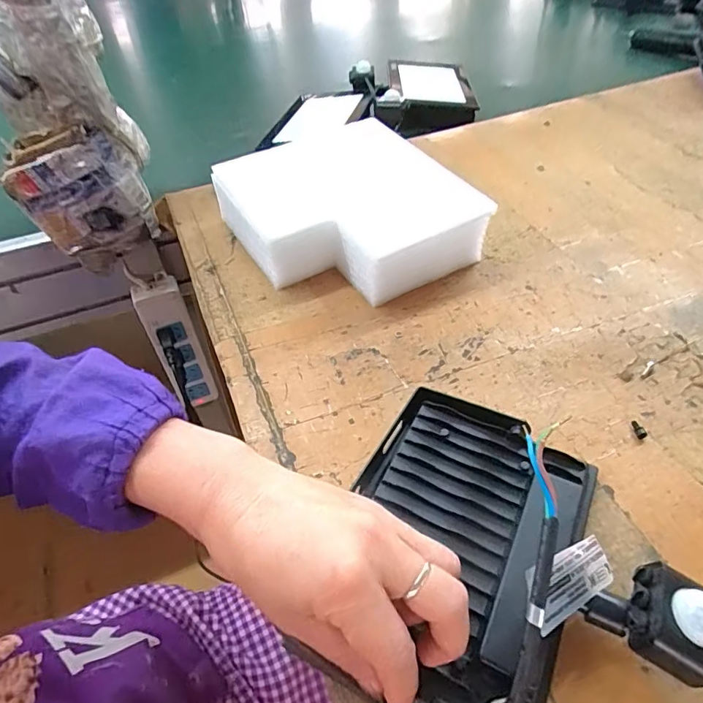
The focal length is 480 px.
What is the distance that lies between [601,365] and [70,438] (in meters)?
0.373

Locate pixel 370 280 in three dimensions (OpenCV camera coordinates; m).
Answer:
(0.016, -0.062, 0.422)

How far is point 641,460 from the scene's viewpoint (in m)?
0.332

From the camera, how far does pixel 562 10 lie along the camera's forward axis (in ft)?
4.377

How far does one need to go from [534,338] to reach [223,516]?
29.5cm

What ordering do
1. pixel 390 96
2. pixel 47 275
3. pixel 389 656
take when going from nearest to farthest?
pixel 389 656 → pixel 47 275 → pixel 390 96

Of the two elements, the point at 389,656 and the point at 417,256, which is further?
the point at 417,256

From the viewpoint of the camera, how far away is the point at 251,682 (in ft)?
1.266

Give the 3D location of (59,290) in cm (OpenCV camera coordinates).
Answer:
(-37.3, -7.8, 61.8)

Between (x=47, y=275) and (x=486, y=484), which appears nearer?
(x=486, y=484)

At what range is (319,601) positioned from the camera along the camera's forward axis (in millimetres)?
194

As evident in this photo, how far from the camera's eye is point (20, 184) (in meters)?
0.473

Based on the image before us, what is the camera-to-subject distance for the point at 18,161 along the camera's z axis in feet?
1.540

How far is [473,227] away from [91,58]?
40.2 cm

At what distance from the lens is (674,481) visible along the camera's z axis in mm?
321

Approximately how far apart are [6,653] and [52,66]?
0.467 metres

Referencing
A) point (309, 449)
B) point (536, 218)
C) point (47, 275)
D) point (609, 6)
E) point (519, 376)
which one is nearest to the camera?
point (309, 449)

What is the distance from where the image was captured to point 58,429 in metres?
0.238

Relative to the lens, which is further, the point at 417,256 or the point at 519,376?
the point at 417,256

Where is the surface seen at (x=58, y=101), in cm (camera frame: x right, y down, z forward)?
(-27.5, -23.5, 45.4)

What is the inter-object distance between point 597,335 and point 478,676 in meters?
0.286

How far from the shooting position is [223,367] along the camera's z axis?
1.309 ft
